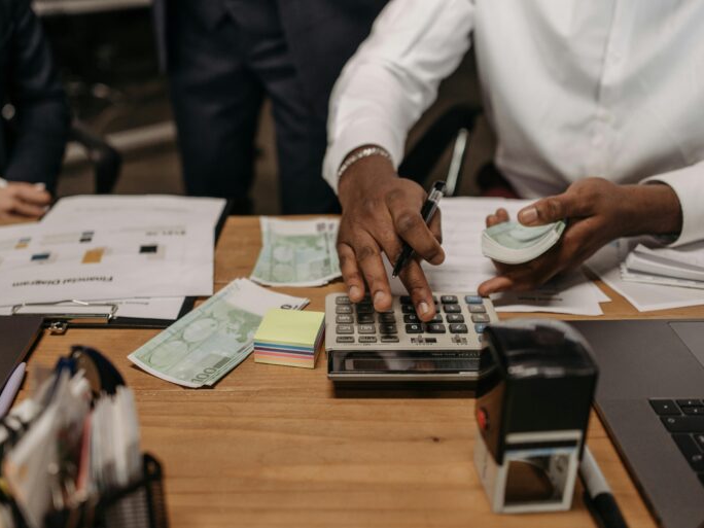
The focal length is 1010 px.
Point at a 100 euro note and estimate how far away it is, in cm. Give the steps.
Position in the image: (212, 335)
Endpoints: (148, 372), (301, 297)
Size in pixels = sqrt((301 - 148)**2 + (372 - 297)**2) = 170 px
Real size ~ 15.3 cm
Depth = focal length * real size / size in pixels = 1010 * 15.3 / 170 = 90.9 cm
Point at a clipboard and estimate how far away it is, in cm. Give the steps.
Position in the image: (103, 309)
Endpoints: (12, 315), (216, 245)
Size in pixels = sqrt((216 - 12)**2 + (315 - 245)**2) = 216 px
Real size ~ 20.2 cm
Depth = focal length * real size / size in pixels = 1010 * 20.2 / 216 = 94.5 cm
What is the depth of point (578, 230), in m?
0.95
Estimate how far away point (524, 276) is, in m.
0.95
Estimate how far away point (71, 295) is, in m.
0.97
